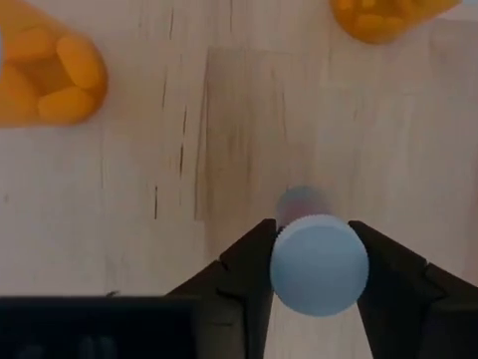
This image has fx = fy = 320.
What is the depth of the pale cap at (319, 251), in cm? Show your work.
Real span ≈ 2.6 cm
Endpoints: (319, 214), (319, 316)
Span in the image = 316 - 214 = 102 px
Distance = focal length · real span / span in the image = 320 · 2.6 / 102 = 8.2 cm
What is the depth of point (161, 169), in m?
0.140
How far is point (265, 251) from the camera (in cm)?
8.2
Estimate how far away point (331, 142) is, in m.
0.147
